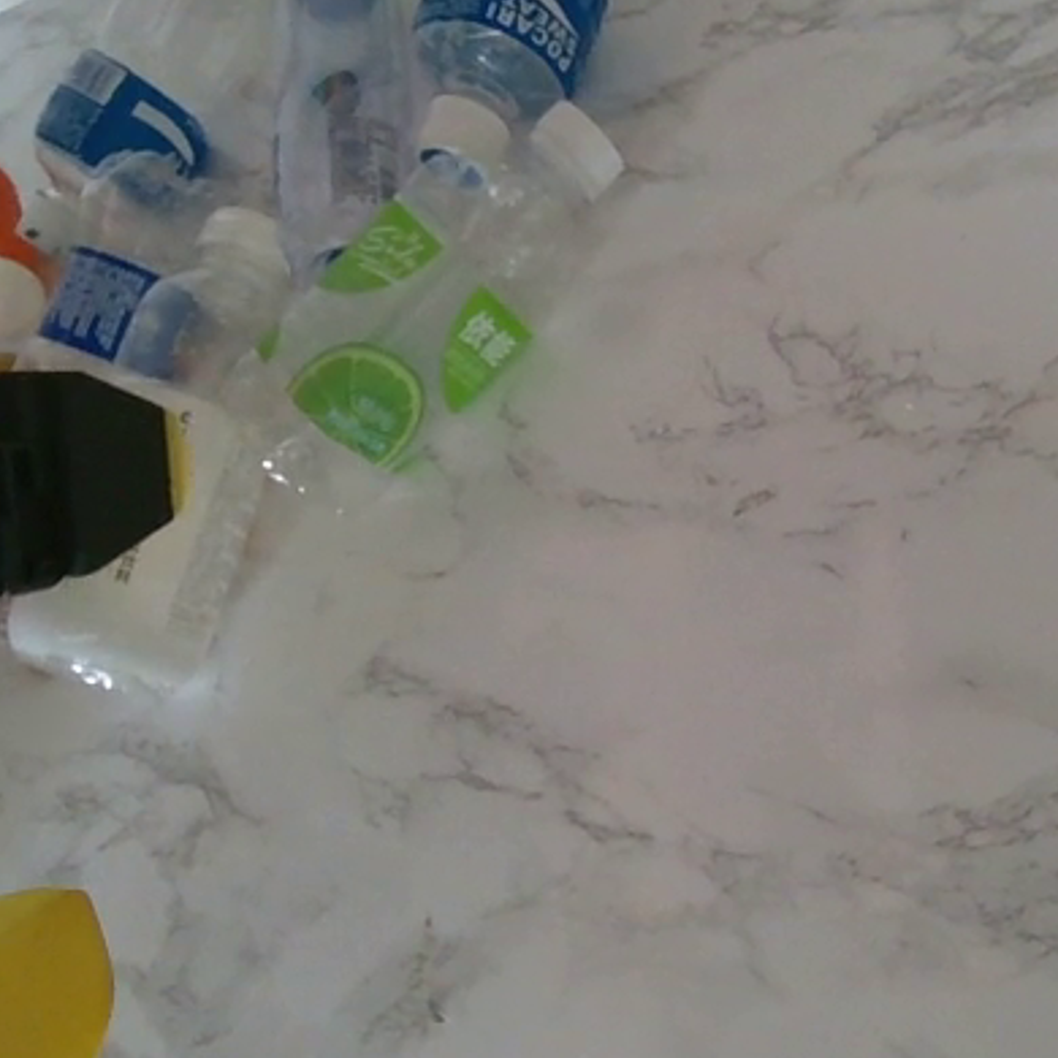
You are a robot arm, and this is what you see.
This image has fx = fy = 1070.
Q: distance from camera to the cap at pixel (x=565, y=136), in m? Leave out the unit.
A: 0.361
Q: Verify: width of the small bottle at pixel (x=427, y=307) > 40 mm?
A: Yes.
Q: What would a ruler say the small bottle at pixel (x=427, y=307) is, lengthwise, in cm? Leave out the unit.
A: 13.9
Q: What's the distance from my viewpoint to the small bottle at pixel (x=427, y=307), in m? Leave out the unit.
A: 0.349
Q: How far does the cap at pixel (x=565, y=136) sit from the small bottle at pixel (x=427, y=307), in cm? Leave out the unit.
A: 7.6
